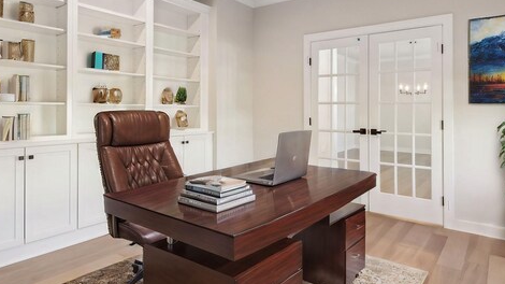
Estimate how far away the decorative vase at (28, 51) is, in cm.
278.3
